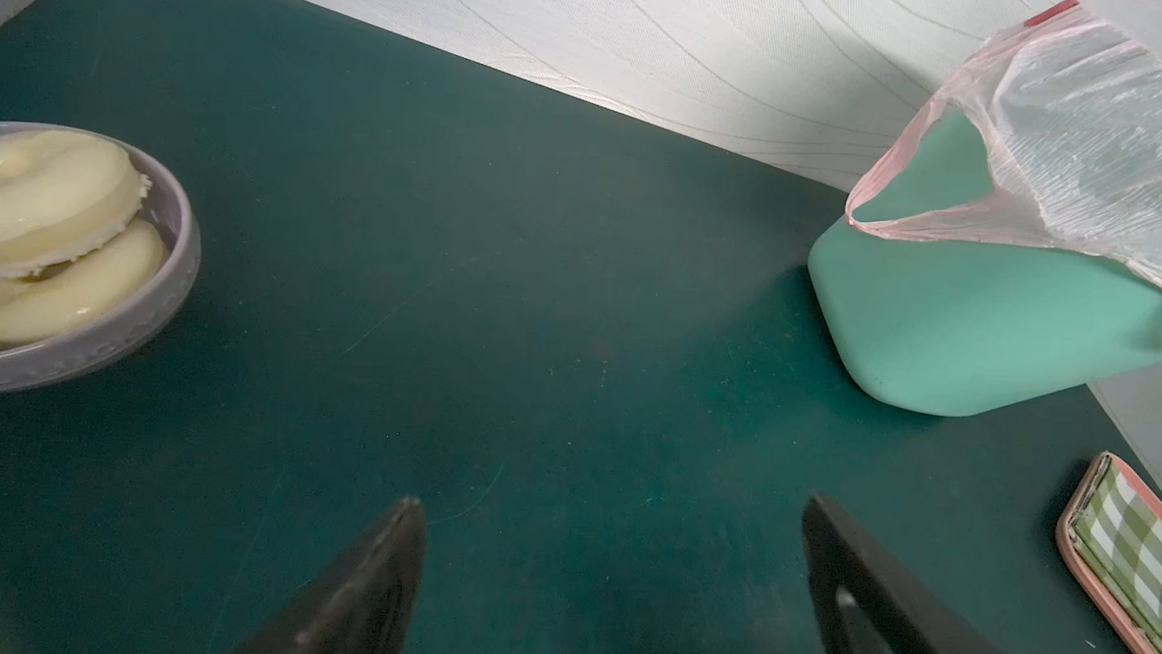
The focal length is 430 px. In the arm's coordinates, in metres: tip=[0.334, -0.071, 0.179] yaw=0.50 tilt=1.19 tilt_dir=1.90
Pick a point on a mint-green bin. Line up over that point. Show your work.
Mint-green bin: pixel (965, 328)
Going straight down, the gripper lands at: (483, 601)
Gap right in the image ≈ 0.295 m
Gap up in the image ≈ 0.150 m
Image right, in the arm's axes = (cos(yaw), sin(yaw)) = (cos(0.50), sin(0.50)) = (0.878, 0.479)
Image up, in the arm's axes = (-sin(yaw), cos(yaw)) = (-0.479, 0.878)
Move = gap right · image right + gap up · image up = 0.295 · (0.878, 0.479) + 0.150 · (-0.479, 0.878) = (0.187, 0.273) m
Target = tip + move = (0.334, -0.071) + (0.187, 0.273) = (0.521, 0.202) m
Length of the move = √(0.187² + 0.273²) = 0.331 m
Lined up to begin with (within 0.02 m)? 0.331 ≥ 0.02, so no
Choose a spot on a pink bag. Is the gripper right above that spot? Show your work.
Pink bag: pixel (1111, 142)
Going straight down, the gripper lands at: (483, 601)
Gap right in the image ≈ 0.269 m
Gap up in the image ≈ 0.184 m
Image right, in the arm's axes = (cos(yaw), sin(yaw)) = (cos(0.50), sin(0.50)) = (0.878, 0.479)
Image up, in the arm's axes = (-sin(yaw), cos(yaw)) = (-0.479, 0.878)
Move = gap right · image right + gap up · image up = 0.269 · (0.878, 0.479) + 0.184 · (-0.479, 0.878) = (0.148, 0.290) m
Target = tip + move = (0.334, -0.071) + (0.148, 0.290) = (0.482, 0.219) m
Length of the move = √(0.148² + 0.290²) = 0.326 m
Lined up (within 0.02 m)? 0.326 ≥ 0.02, so no
